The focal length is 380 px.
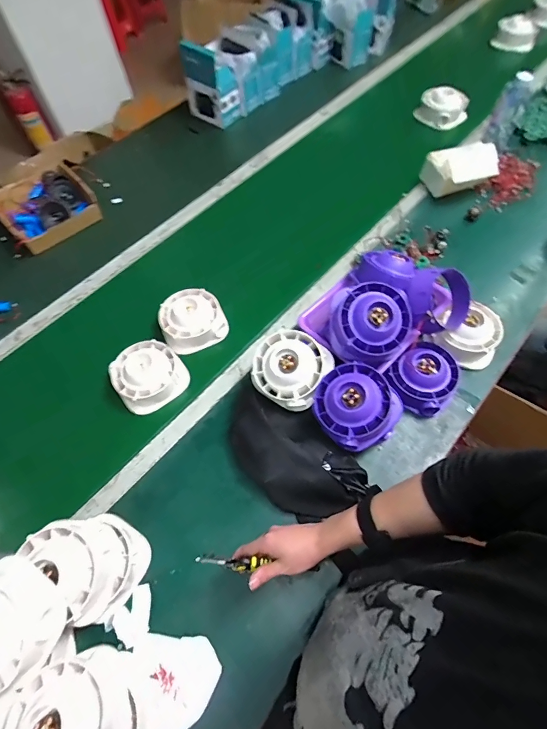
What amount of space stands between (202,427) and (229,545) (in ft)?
0.70

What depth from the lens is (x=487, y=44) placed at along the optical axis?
5.038 feet

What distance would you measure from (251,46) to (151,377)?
1026 millimetres

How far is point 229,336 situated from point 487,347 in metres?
0.73

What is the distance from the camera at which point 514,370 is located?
1.19 metres

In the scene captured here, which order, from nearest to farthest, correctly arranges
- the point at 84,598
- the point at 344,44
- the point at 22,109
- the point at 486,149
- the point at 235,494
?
the point at 84,598 → the point at 235,494 → the point at 486,149 → the point at 344,44 → the point at 22,109

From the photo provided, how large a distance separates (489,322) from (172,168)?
961mm

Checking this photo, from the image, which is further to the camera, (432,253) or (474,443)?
(474,443)

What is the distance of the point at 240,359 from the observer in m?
0.80

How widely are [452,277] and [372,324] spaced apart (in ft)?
0.68

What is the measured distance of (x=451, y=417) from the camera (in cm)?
71.6

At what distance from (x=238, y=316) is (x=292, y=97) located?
2.515ft

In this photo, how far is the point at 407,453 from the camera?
685 mm

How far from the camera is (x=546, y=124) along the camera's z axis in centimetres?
115.6

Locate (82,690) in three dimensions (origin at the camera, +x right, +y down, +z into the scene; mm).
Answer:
(-233, 397, 460)

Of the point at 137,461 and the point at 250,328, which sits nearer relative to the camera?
the point at 137,461

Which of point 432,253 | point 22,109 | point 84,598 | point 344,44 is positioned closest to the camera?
point 84,598

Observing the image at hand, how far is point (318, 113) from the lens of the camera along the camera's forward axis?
1.27 metres

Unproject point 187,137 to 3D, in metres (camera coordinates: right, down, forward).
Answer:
(-0.256, -0.672, 1.118)

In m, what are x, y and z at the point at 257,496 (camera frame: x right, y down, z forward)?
(-0.027, 0.230, 0.660)

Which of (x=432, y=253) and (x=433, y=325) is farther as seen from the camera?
(x=432, y=253)

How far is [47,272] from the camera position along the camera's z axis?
44.18 inches

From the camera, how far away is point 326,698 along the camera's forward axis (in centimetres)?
31.7
